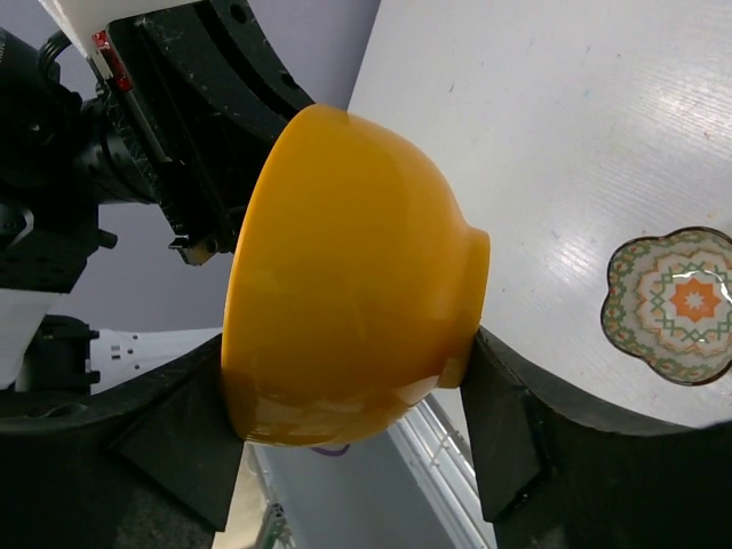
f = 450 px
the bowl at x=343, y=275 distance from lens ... 10.4 centimetres
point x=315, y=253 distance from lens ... 10.3 centimetres
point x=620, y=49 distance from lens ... 35.2 centimetres
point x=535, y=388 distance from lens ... 8.8 centimetres
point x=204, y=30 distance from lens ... 16.7 centimetres
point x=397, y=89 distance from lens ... 60.3 centimetres
